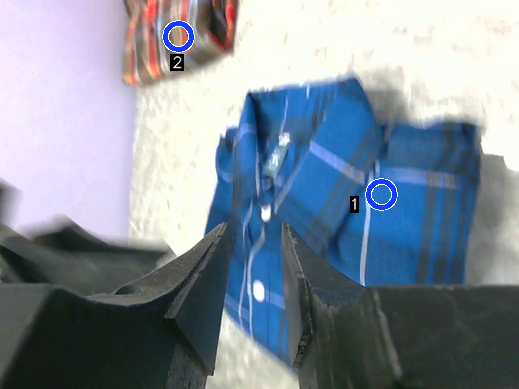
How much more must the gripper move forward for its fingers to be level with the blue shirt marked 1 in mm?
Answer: about 50 mm
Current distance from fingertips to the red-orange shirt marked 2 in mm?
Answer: about 377 mm
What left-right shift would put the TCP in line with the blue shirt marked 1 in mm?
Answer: 80 mm right
